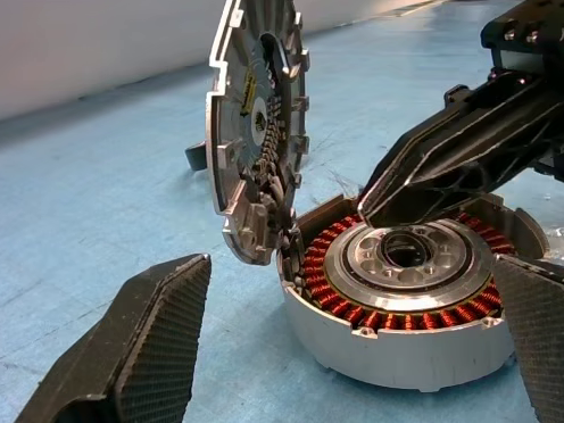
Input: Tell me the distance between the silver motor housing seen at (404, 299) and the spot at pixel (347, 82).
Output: Roughly 384 mm.
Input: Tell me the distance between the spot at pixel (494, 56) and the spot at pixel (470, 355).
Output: Roughly 103 mm.
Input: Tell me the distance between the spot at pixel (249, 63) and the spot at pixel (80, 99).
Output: Roughly 528 mm.
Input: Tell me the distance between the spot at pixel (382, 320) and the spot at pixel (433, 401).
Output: Roughly 30 mm.
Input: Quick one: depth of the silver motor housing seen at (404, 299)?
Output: About 139 mm from the camera.
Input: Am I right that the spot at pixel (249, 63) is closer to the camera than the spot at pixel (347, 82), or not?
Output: yes
